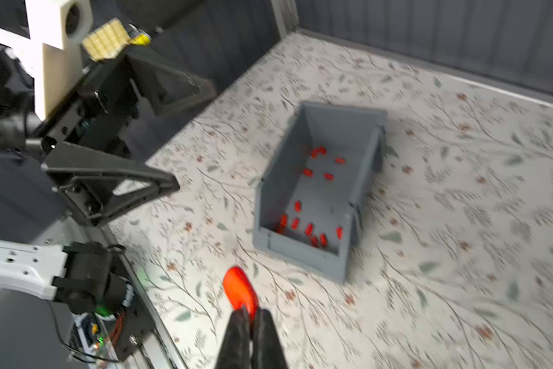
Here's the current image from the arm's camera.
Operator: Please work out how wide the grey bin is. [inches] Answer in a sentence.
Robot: The width across the grey bin works out to 6.2 inches.
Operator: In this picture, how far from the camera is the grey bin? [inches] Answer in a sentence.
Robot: From where the picture was taken, the grey bin is about 22.3 inches away.
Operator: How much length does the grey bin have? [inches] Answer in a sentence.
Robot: The true length of the grey bin, not its pixel size, is 10.2 inches.
